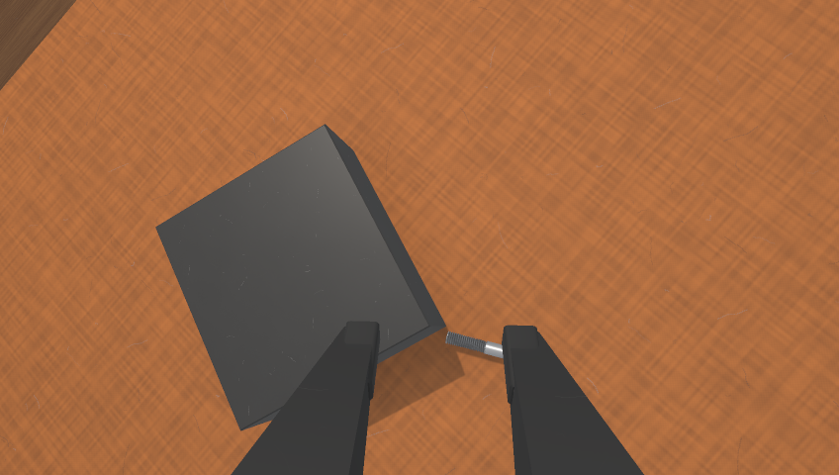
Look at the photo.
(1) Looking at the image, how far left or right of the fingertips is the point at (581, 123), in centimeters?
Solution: 8.8 centimetres to the right
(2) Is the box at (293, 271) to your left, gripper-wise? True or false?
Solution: True
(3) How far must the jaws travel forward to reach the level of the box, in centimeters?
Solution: Approx. 15.1 centimetres
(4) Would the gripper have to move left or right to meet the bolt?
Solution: Right
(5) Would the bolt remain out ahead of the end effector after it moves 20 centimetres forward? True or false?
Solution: False
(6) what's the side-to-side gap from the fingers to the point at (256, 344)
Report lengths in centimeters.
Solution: 10.2 centimetres to the left
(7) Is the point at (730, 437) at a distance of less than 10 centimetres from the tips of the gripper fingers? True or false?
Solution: False
